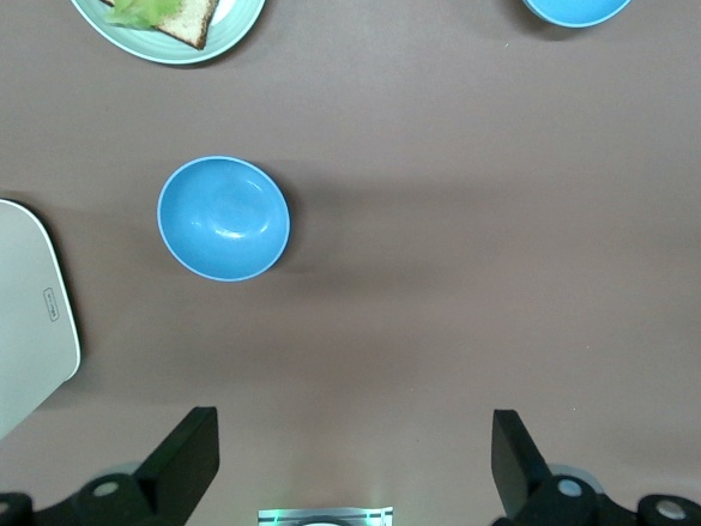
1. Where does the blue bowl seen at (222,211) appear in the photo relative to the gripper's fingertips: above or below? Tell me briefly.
The blue bowl seen at (222,211) appears above the gripper's fingertips in the photo.
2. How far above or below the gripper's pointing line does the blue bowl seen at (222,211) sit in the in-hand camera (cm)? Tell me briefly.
Roughly 6.7 cm up.
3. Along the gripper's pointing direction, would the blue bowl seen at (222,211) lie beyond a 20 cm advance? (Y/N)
Y
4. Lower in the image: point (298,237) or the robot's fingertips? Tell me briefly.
In the image, the robot's fingertips appear lower than point (298,237).
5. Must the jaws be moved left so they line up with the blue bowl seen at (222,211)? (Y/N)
Y
